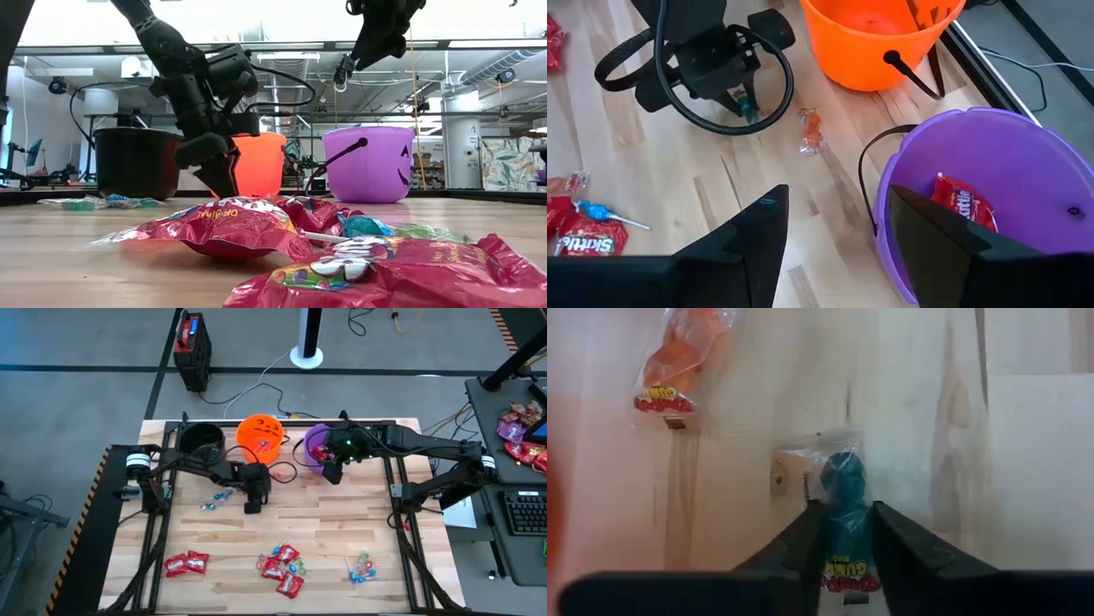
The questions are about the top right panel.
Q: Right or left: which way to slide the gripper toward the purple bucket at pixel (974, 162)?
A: right
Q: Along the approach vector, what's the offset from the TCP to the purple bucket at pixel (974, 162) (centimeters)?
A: 17.5
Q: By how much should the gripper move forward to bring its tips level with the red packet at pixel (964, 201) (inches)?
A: 6.6
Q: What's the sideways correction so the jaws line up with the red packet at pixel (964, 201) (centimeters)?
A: right 14.7
